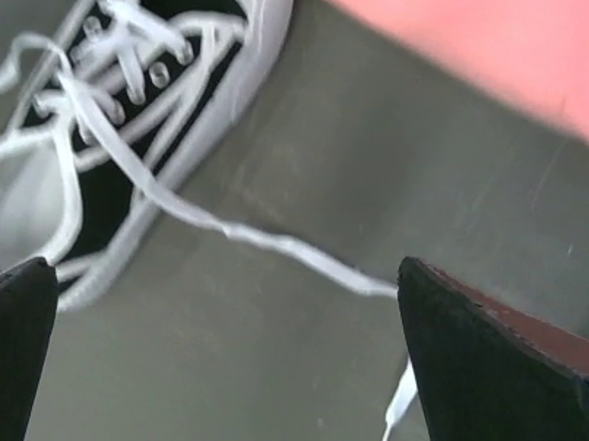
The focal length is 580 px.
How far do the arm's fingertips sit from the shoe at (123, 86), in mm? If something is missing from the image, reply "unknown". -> 147 millimeters
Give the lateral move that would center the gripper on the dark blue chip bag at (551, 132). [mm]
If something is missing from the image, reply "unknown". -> unknown
